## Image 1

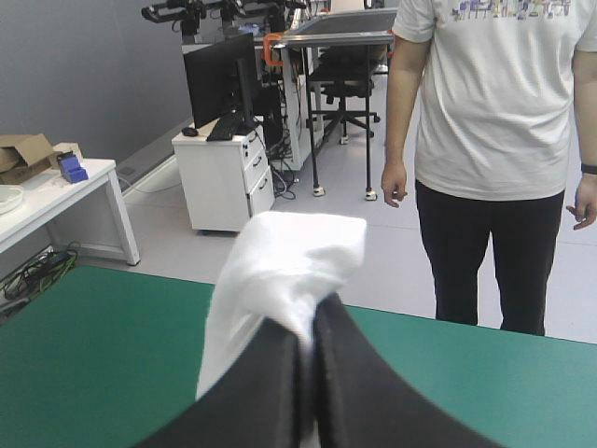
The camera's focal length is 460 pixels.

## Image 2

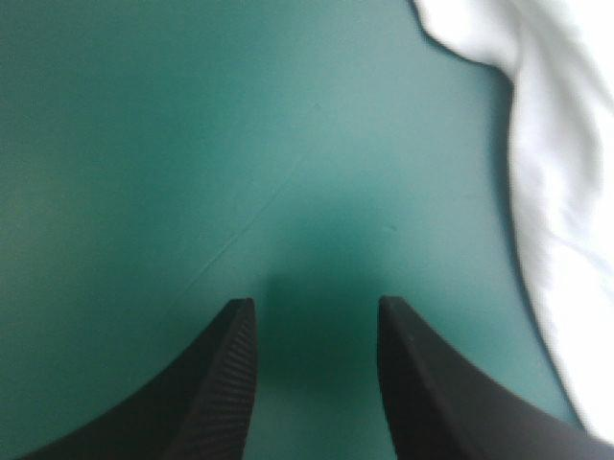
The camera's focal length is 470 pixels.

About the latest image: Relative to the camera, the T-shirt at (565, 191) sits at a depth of 5 inches.
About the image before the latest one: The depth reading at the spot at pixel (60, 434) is 28 inches.
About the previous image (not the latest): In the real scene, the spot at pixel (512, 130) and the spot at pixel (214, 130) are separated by 66 inches, point to point.
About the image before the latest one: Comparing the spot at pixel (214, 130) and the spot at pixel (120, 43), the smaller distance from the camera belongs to the spot at pixel (214, 130).
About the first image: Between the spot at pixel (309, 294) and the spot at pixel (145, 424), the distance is 29 inches.
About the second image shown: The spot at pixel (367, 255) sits 6 inches from the camera.
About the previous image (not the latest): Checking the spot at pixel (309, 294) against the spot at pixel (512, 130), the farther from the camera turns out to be the spot at pixel (512, 130).
